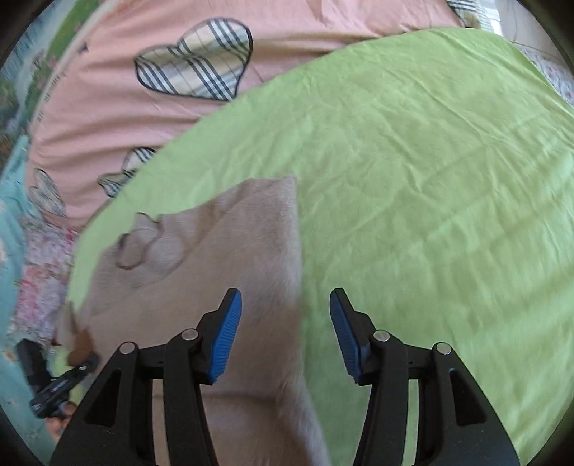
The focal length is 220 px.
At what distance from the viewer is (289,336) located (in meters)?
0.126

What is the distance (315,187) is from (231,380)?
0.161 m

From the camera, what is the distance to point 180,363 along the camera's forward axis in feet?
0.200

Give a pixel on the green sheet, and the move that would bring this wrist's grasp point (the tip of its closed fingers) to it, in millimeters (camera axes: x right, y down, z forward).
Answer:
(430,179), offset (100, -77, -3)

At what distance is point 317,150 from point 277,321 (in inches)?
6.05

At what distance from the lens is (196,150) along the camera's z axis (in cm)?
31.3

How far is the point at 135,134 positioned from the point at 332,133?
0.381 m

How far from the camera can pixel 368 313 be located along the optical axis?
0.360 ft

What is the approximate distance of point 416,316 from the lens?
3.71 inches

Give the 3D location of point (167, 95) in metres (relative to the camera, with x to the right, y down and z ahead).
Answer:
(-0.204, -0.248, 0.287)

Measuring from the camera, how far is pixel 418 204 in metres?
0.124

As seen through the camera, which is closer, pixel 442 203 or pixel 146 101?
pixel 442 203

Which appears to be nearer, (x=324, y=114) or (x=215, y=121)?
(x=324, y=114)

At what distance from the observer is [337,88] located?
225mm

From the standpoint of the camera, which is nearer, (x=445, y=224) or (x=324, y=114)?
(x=445, y=224)

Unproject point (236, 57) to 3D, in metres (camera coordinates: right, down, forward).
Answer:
(-0.076, -0.290, 0.261)

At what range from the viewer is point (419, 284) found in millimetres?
101

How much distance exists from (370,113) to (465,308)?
0.193 m
